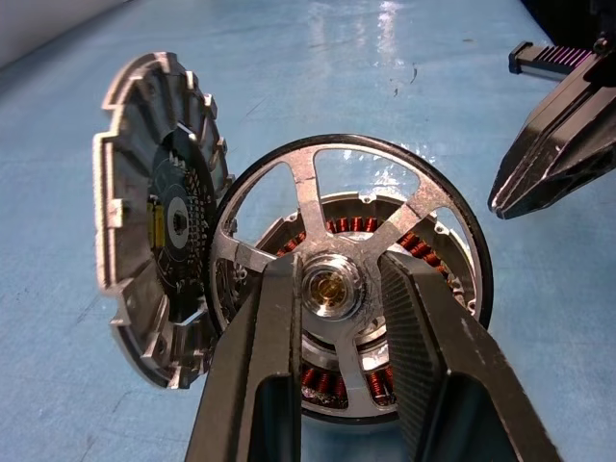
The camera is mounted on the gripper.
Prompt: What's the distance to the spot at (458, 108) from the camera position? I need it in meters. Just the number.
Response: 0.278

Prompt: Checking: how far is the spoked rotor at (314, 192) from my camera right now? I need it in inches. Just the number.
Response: 4.3

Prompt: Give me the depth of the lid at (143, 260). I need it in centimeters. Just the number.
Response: 8.8

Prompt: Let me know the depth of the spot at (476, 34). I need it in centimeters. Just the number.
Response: 35.9

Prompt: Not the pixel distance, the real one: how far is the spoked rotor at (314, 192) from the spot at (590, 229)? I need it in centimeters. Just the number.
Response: 15.7

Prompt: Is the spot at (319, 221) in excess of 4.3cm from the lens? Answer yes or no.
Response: Yes

